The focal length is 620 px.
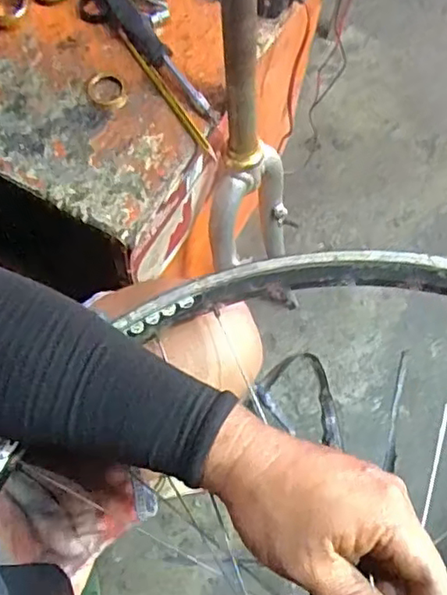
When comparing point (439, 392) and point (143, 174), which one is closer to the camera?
point (143, 174)

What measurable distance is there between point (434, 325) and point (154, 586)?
615 mm

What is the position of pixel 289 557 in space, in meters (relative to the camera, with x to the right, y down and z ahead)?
(0.035, 0.138, 0.317)

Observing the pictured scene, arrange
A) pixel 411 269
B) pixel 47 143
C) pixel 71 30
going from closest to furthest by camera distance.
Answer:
1. pixel 411 269
2. pixel 47 143
3. pixel 71 30

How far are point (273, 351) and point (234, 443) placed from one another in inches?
27.01

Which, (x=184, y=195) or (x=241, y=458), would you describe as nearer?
(x=241, y=458)

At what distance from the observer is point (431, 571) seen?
12.22 inches

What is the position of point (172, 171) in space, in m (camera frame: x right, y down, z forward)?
(-0.048, -0.114, 0.582)

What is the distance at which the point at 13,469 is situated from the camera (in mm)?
434

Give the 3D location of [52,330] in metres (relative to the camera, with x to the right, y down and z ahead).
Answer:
(-0.106, 0.021, 0.379)

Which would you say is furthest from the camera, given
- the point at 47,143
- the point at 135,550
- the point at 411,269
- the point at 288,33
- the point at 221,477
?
the point at 135,550

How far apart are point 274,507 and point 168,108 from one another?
0.419 metres

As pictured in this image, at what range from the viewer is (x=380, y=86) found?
1.251 meters

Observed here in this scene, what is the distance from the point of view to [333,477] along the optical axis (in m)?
0.325

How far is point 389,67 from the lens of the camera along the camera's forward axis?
1272 mm

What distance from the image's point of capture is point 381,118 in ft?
3.898

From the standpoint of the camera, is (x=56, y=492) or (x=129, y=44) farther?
(x=129, y=44)

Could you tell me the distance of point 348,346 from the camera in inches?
40.50

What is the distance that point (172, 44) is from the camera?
2.082 feet

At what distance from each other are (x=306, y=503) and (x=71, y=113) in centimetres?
44.5

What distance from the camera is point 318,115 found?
1.189 meters

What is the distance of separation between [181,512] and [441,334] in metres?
0.518

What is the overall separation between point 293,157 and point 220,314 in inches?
29.21
